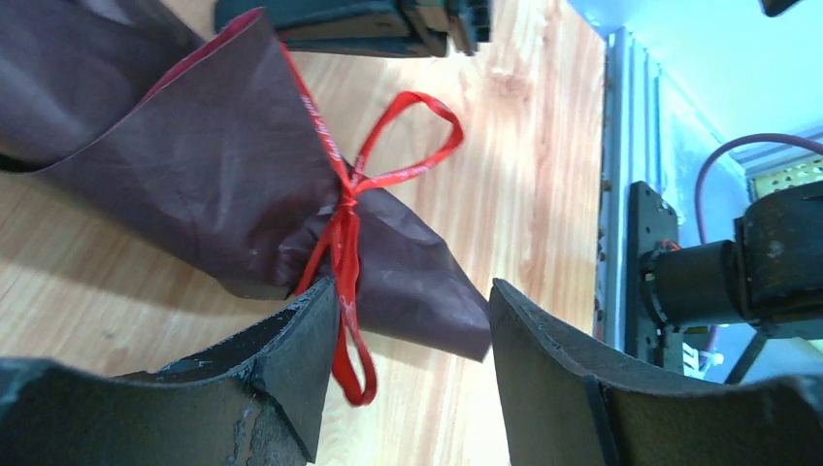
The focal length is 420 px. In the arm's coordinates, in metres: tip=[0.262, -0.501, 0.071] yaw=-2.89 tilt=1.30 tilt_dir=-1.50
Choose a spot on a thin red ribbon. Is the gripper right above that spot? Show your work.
Thin red ribbon: pixel (341, 233)
Where the gripper would land: (396, 292)
Error right in the image ≈ -0.024 m
Error up in the image ≈ 0.019 m
Image right, in the arm's axes = (cos(yaw), sin(yaw)) = (cos(-2.89), sin(-2.89)) = (-0.969, -0.249)
Image up, in the arm's axes = (-sin(yaw), cos(yaw)) = (0.249, -0.969)
Move = error right × image right + error up × image up = -0.024 × (-0.969, -0.249) + 0.019 × (0.249, -0.969) = (0.028, -0.012) m
Target = tip + move = (0.262, -0.501) + (0.028, -0.012) = (0.290, -0.513) m
Distance to move = √(0.028² + (-0.012)²) = 0.030 m
Lined up (within 0.02 m)? 0.030 ≥ 0.02, so no
